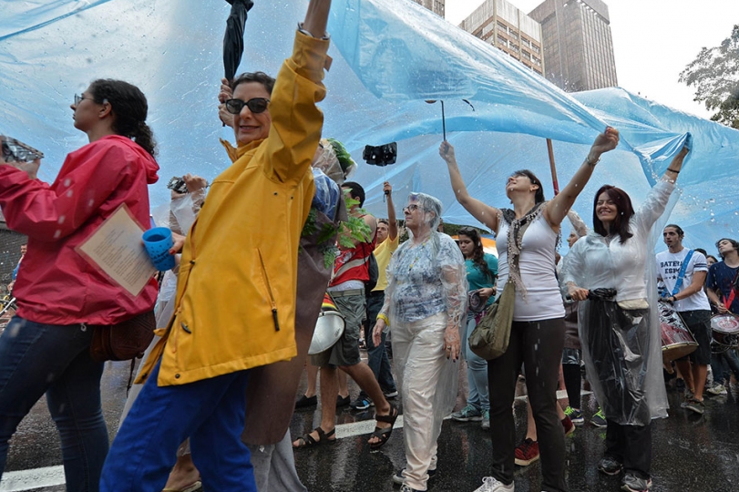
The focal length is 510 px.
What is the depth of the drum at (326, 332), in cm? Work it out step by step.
Opposite edges: (334, 309), (321, 352)
True size ≈ 31.0 cm
Apparent size = √((334 − 321)² + (352 − 309)²) = 45 px
Depth = focal length × true size / apparent size = 510 × 31.0 / 45 = 351.3 cm
